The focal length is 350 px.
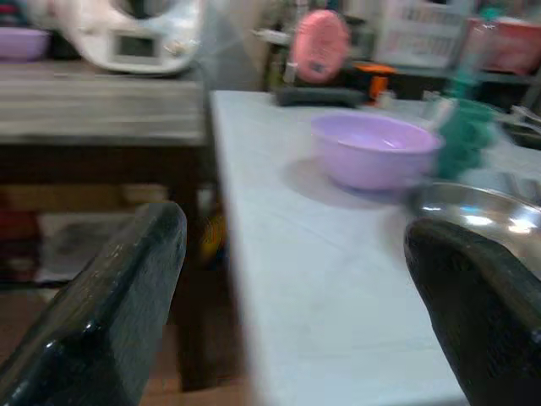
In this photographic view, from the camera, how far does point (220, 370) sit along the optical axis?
0.95 meters

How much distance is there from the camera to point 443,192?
0.36 metres

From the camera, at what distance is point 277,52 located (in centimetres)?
92.4

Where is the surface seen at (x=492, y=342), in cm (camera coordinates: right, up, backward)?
(4.2, -2.7, -6.5)

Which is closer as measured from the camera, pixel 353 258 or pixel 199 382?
pixel 353 258

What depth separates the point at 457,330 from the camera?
7.5 centimetres

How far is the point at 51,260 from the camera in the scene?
0.89 meters

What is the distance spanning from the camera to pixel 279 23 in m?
0.90

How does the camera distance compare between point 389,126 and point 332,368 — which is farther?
point 389,126

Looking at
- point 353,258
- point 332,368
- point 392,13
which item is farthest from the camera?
point 392,13

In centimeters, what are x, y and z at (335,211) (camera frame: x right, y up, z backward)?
(6.5, -0.9, -35.6)

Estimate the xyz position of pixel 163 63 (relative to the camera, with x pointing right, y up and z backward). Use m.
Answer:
(-0.257, 0.327, -0.805)

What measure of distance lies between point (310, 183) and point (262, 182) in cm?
5.8

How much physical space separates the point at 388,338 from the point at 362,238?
11.3cm

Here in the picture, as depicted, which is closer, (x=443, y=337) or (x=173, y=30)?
(x=443, y=337)

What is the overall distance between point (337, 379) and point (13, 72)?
933 mm

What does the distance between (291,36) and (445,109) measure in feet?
1.74

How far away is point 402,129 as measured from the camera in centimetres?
44.0

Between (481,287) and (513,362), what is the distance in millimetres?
14

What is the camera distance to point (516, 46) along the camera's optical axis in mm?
894

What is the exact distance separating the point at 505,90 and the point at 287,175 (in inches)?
33.84

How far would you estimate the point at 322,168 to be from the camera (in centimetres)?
45.2

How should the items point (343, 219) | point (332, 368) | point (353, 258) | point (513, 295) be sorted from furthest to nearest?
point (343, 219) → point (353, 258) → point (332, 368) → point (513, 295)
